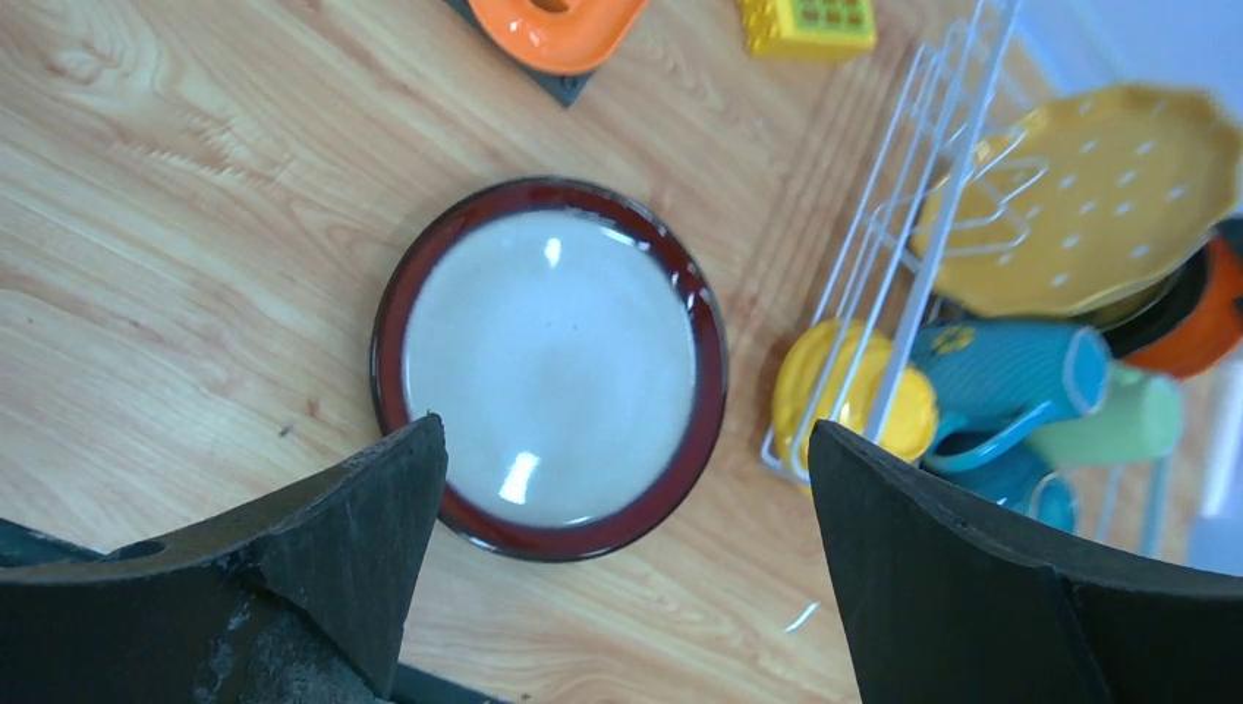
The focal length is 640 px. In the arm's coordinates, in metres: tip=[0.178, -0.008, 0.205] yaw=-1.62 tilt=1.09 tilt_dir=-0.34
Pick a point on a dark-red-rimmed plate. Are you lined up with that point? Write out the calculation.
Dark-red-rimmed plate: at (550, 333)
Where the gripper would land if it went straight down: (434, 429)
Error right in the picture ≈ 0.056 m
Error up in the picture ≈ 0.053 m
Picture right, in the arm's axes = (cos(yaw), sin(yaw)) = (cos(-1.62), sin(-1.62)) = (-0.049, -0.999)
Picture up, in the arm's axes = (-sin(yaw), cos(yaw)) = (0.999, -0.049)
Move = error right × picture right + error up × picture up = 0.056 × (-0.049, -0.999) + 0.053 × (0.999, -0.049) = (0.050, -0.059) m
Goal = tip + move = (0.178, -0.008) + (0.050, -0.059) = (0.228, -0.067) m
Length of the move = √(0.050² + (-0.059)²) = 0.077 m
Lined up (within 0.02 m)? 0.077 ≥ 0.02, so no
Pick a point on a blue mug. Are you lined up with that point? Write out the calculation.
Blue mug: at (1016, 373)
Where the gripper would land if it went straight down: (434, 429)
Error right in the picture ≈ 0.333 m
Error up in the picture ≈ 0.041 m
Picture right, in the arm's axes = (cos(yaw), sin(yaw)) = (cos(-1.62), sin(-1.62)) = (-0.049, -0.999)
Picture up, in the arm's axes = (-sin(yaw), cos(yaw)) = (0.999, -0.049)
Move = error right × picture right + error up × picture up = 0.333 × (-0.049, -0.999) + 0.041 × (0.999, -0.049) = (0.025, -0.335) m
Goal = tip + move = (0.178, -0.008) + (0.025, -0.335) = (0.203, -0.343) m
Length of the move = √(0.025² + (-0.335)²) = 0.336 m
Lined up (within 0.02 m)? 0.336 ≥ 0.02, so no
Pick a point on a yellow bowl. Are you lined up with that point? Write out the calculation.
Yellow bowl: at (908, 431)
Where the gripper would land if it went straight down: (434, 429)
Error right in the picture ≈ 0.265 m
Error up in the picture ≈ 0.003 m
Picture right, in the arm's axes = (cos(yaw), sin(yaw)) = (cos(-1.62), sin(-1.62)) = (-0.049, -0.999)
Picture up, in the arm's axes = (-sin(yaw), cos(yaw)) = (0.999, -0.049)
Move = error right × picture right + error up × picture up = 0.265 × (-0.049, -0.999) + 0.003 × (0.999, -0.049) = (-0.010, -0.265) m
Goal = tip + move = (0.178, -0.008) + (-0.010, -0.265) = (0.168, -0.273) m
Length of the move = √((-0.010)² + (-0.265)²) = 0.265 m
Lined up (within 0.02 m)? 0.265 ≥ 0.02, so no
